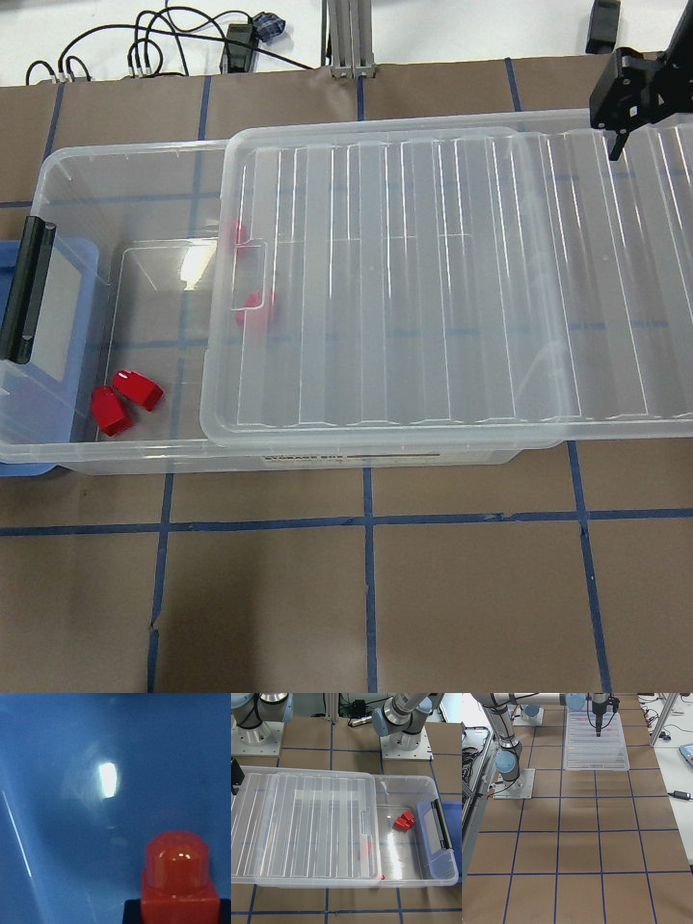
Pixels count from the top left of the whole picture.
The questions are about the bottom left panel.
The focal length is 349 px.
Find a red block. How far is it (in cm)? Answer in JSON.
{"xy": [179, 903], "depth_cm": 13.3}
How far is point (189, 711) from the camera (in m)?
0.170
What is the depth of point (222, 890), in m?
0.191
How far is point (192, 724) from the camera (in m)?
0.172
